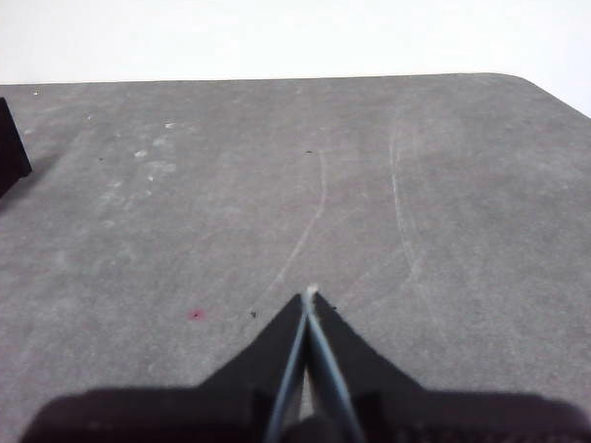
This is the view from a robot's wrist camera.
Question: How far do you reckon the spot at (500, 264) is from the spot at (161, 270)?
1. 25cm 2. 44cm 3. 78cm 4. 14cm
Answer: 1

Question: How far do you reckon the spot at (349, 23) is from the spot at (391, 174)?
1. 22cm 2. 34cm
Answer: 2

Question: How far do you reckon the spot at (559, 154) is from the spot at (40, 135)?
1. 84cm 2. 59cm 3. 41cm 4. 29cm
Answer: 2

